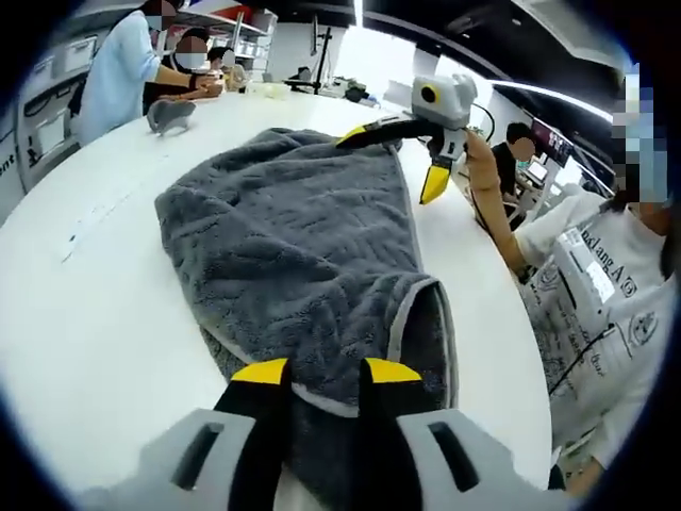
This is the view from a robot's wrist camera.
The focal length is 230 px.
distant one of the surface at (x=297, y=85), the surface at (x=346, y=433): The surface at (x=297, y=85)
dist the surface at (x=297, y=85) to the surface at (x=184, y=119): 1.929 m
nearer the camera, the surface at (x=230, y=108) or the surface at (x=353, y=377): The surface at (x=353, y=377)
the surface at (x=268, y=183) or the surface at (x=184, y=119) farther away: The surface at (x=184, y=119)
